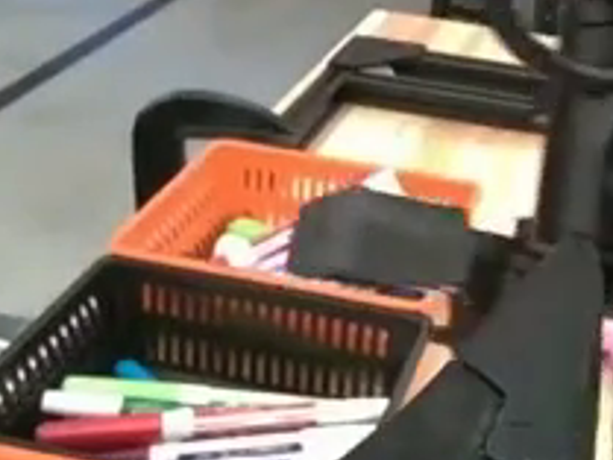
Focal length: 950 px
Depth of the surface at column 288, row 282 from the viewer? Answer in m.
0.442 metres
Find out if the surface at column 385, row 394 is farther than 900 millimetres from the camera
no
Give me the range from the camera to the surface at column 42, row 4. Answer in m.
3.212 metres
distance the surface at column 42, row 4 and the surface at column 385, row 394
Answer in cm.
300.7 centimetres
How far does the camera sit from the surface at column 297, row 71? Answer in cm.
276.2 centimetres
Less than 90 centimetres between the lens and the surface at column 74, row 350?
yes
